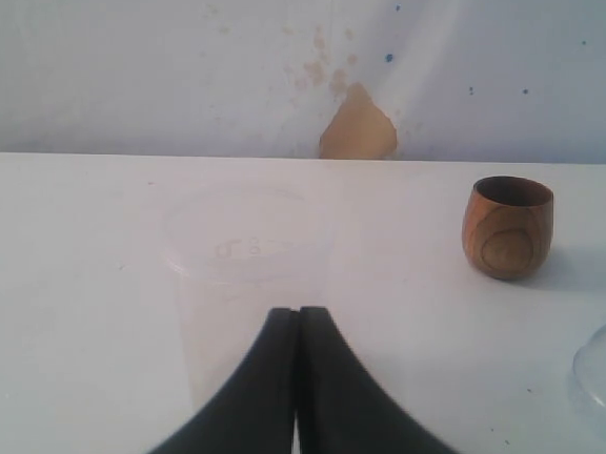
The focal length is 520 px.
Between the point at (256, 55) and the point at (255, 433), the one lying at greater depth is the point at (256, 55).
Weighing the point at (102, 408) against the point at (549, 61) for camera distance, the nearer is the point at (102, 408).
Relative to the camera, the point at (261, 170) sits at a depth of 71.9 centimeters.
distance from the point at (255, 433) to the point at (261, 170) is roughly 66.0 centimeters
Along the camera's viewing axis, the point at (452, 147) is 78.0 centimeters out.
From where the picture was taken, the point at (368, 199) is about 63.7 centimeters away.
A straight line from the point at (368, 199) to the point at (452, 147) would be 22.0 centimeters long.
